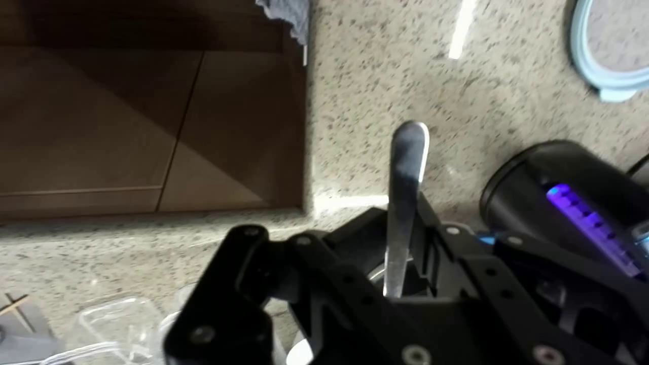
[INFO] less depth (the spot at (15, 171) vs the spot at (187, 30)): the spot at (15, 171)
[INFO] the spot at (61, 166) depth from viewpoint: 532 millimeters
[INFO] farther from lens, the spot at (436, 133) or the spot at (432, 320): the spot at (436, 133)
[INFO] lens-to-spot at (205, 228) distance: 437 millimeters
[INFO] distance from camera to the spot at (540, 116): 418 millimeters
